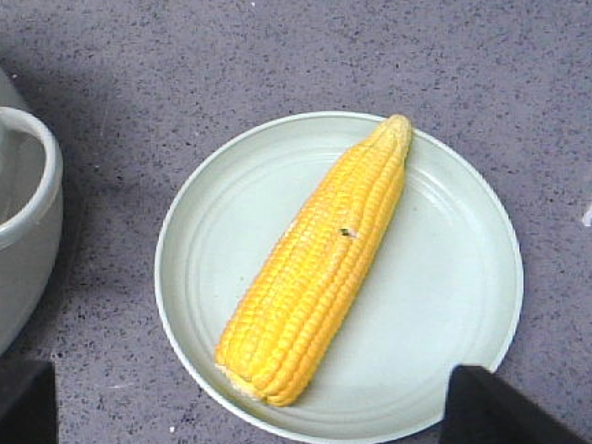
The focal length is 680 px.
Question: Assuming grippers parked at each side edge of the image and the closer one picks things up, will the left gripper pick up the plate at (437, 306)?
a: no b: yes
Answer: a: no

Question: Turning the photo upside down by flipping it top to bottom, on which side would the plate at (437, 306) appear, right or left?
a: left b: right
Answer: b: right

